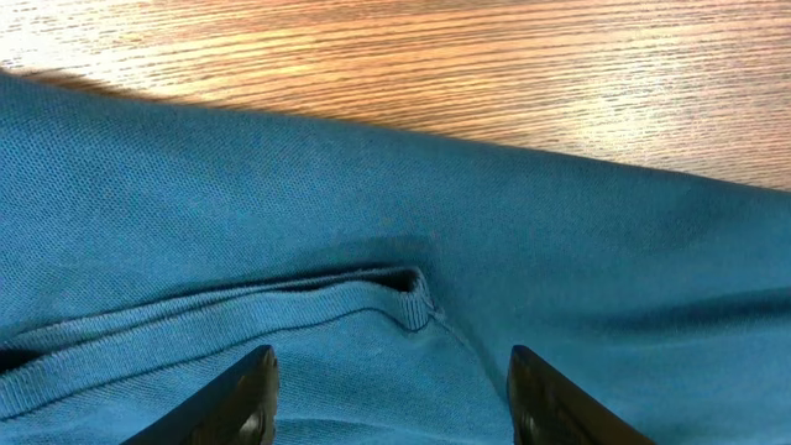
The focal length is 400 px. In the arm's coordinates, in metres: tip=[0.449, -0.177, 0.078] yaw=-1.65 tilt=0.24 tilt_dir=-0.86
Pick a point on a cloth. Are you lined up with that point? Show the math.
Cloth: pixel (218, 233)
Where the gripper would land: (364, 258)
Gap right in the picture ≈ -0.051 m
Gap up in the picture ≈ 0.015 m
Picture right, in the arm's axes = (cos(yaw), sin(yaw)) = (cos(-1.65), sin(-1.65)) = (-0.079, -0.997)
Picture up, in the arm's axes = (-sin(yaw), cos(yaw)) = (0.997, -0.079)
Move = gap right × picture right + gap up × picture up = -0.051 × (-0.079, -0.997) + 0.015 × (0.997, -0.079) = (0.019, 0.050) m
New position = tip + move = (0.449, -0.177) + (0.019, 0.050) = (0.468, -0.127) m
Distance to move = √(0.019² + 0.050²) = 0.053 m
Lined up (within 0.02 m)? 0.053 ≥ 0.02, so no
